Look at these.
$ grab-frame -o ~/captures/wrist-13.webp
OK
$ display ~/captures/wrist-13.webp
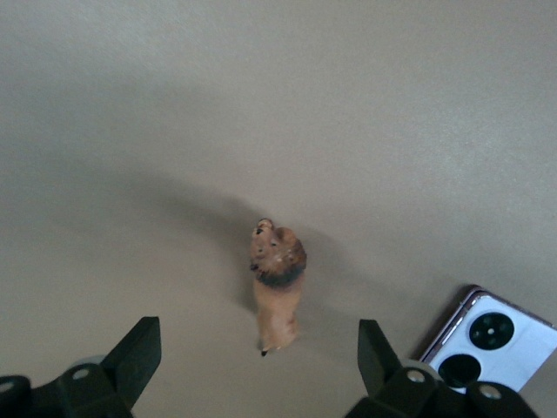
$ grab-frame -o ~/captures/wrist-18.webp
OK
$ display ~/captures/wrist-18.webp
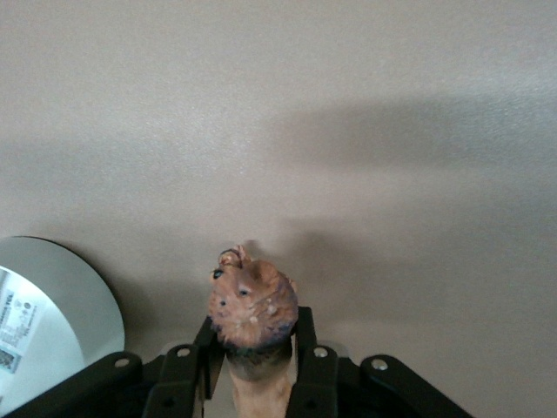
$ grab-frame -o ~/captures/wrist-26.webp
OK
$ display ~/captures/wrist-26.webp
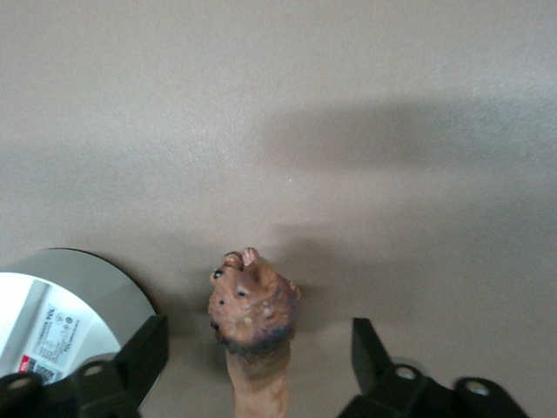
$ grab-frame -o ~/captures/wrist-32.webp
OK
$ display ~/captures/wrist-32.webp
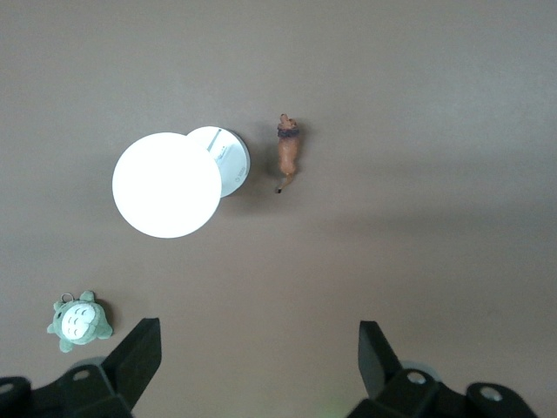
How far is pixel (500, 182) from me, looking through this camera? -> approx. 56.8cm
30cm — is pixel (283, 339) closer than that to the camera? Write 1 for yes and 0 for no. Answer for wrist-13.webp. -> 1
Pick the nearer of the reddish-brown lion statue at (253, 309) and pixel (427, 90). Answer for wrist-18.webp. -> the reddish-brown lion statue at (253, 309)
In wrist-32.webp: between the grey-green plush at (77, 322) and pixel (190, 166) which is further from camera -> the grey-green plush at (77, 322)
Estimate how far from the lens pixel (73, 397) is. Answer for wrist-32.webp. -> approx. 9.3cm
